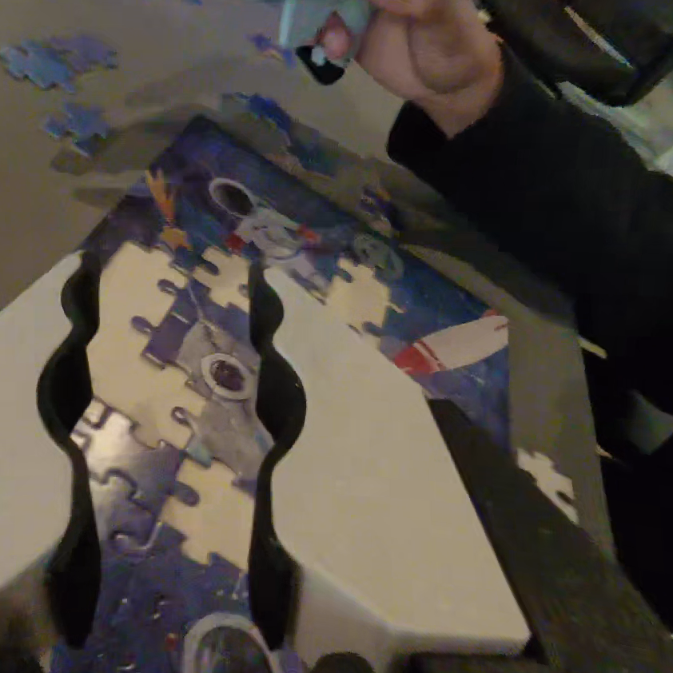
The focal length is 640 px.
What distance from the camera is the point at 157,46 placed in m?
0.378

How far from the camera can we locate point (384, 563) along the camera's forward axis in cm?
7.4

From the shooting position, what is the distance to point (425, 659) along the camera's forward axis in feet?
0.218

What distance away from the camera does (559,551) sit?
0.080 m

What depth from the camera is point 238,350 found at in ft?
0.864

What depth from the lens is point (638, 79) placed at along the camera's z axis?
7.309ft

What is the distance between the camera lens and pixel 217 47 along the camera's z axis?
0.423 m

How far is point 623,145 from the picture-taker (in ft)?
1.432
